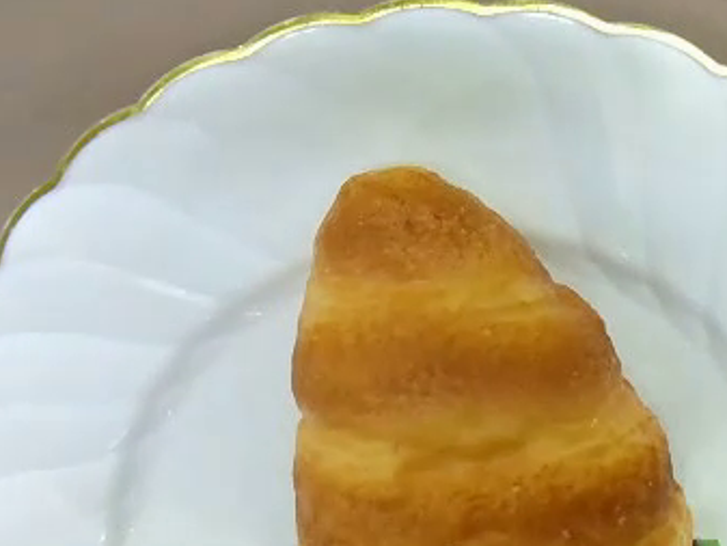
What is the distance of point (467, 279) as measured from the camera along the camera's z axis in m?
0.10

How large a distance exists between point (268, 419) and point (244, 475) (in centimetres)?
1.3

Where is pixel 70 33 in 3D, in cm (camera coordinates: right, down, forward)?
(-5.4, -4.5, 13.5)

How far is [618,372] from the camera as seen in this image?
112 mm

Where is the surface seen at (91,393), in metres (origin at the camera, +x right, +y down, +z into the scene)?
(-0.050, 0.021, 0.137)

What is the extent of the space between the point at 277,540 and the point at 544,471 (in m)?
0.07

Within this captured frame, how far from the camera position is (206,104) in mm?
122

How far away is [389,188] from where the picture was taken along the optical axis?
0.11m

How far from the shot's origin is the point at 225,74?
0.12 meters

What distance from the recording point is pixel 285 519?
14.4cm

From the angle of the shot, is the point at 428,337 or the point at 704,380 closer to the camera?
the point at 428,337

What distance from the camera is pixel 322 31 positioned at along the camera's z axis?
118mm

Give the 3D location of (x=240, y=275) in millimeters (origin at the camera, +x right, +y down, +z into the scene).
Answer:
(-21, 0, 131)

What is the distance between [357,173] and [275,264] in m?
0.02

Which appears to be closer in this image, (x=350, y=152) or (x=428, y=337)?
(x=428, y=337)

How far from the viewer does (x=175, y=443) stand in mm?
140

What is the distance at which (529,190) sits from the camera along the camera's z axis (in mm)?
124

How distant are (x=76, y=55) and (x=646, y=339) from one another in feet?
0.38

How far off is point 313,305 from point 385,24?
4.5cm

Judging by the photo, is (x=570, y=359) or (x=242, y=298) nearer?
(x=570, y=359)

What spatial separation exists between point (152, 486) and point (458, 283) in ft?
0.25
